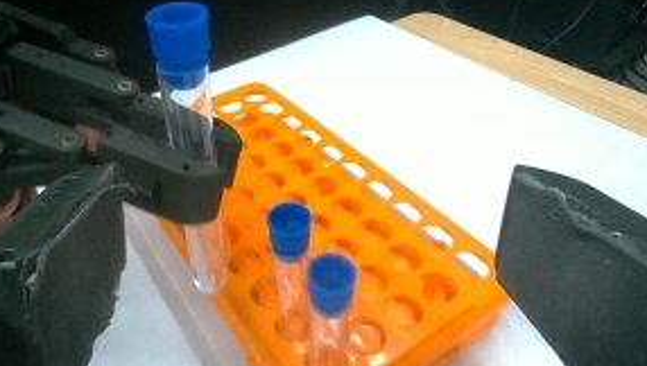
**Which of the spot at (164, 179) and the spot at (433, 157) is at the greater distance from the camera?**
the spot at (433, 157)

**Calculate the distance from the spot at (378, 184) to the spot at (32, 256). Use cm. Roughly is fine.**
Approximately 26 cm.

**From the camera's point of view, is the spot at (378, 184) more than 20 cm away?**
yes

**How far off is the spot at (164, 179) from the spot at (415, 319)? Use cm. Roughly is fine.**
~14 cm

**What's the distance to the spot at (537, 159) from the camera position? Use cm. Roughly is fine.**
Roughly 39 cm.

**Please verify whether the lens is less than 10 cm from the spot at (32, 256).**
yes

